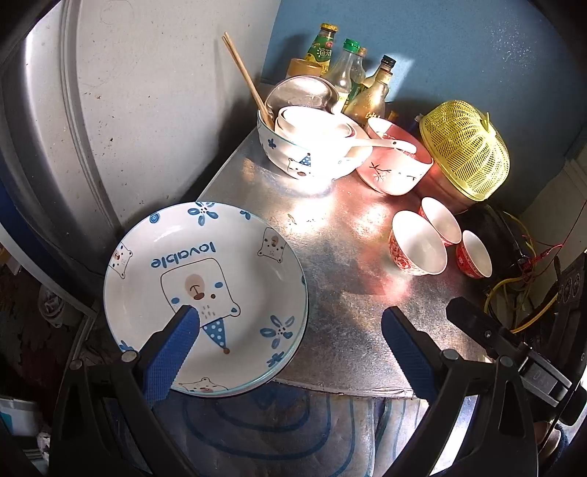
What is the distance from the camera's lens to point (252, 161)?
1.208ft

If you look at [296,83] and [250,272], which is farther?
[296,83]

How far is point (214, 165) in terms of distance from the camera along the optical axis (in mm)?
430

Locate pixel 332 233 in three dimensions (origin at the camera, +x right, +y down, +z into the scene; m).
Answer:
(0.057, -0.016, 0.325)

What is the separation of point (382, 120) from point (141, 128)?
0.437 metres

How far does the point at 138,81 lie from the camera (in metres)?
0.136

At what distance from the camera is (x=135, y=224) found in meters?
0.237

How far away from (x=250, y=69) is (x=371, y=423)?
2.075 ft

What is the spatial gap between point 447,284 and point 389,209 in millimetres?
180

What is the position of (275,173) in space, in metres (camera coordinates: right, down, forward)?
(-0.030, -0.120, 0.367)

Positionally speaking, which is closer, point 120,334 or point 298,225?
point 120,334

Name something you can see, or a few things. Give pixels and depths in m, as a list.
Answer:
- pink bowl [396,165]: 0.342 m
- blue-patterned bowl [305,154]: 0.278 m
- metal table [349,294]: 0.275 m
- yellow basket [466,147]: 0.297 m
- grey fridge [128,92]: 0.133 m

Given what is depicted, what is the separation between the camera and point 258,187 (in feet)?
1.107

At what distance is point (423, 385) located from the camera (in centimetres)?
6.2

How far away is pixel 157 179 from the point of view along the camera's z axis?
0.255m

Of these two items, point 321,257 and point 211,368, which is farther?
point 321,257

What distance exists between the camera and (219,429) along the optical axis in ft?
0.511

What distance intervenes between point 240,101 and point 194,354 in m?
0.473
